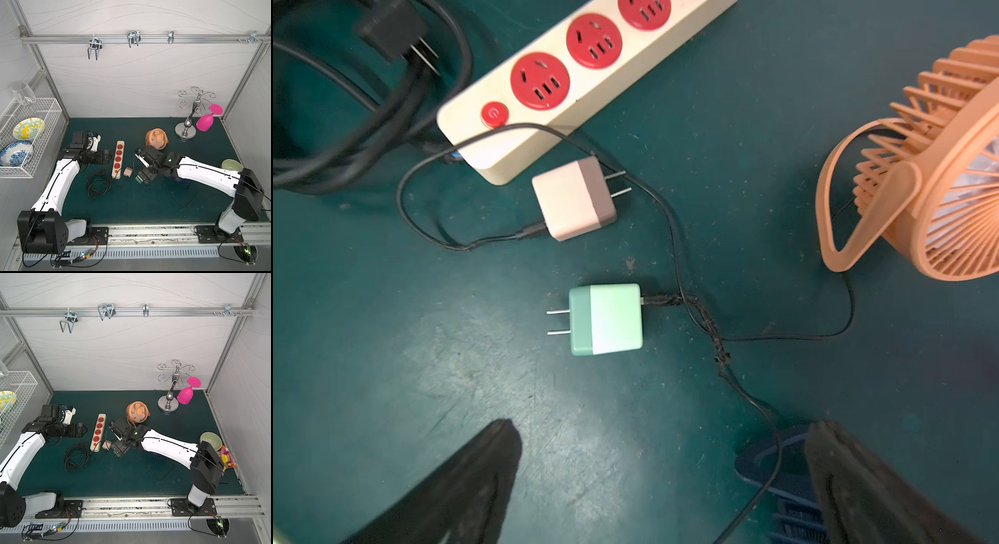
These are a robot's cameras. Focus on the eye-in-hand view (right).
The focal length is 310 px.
The distance between the camera and the pink plug near (573, 200) comes out to 19.9 cm.
Seen from the camera, the green plug near (606, 319) lies at a depth of 19.8 cm.
The depth of the cream power strip near (590, 56) is 20.9 cm.
